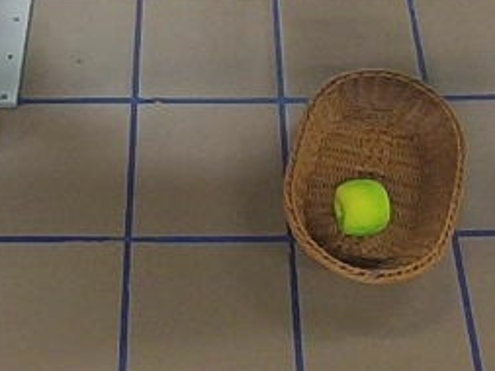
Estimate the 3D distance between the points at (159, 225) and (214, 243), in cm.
8.7
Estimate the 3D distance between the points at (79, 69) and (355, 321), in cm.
60.3
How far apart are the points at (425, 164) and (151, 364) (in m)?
0.503
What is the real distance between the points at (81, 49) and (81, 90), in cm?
8.8
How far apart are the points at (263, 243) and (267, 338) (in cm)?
14.0
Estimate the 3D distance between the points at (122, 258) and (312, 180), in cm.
30.7
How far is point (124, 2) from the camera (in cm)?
128.5
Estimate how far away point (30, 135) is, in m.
1.152
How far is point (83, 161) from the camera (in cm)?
113.0
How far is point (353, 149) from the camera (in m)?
1.115
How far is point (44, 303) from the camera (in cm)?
101.9
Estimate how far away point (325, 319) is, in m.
1.005
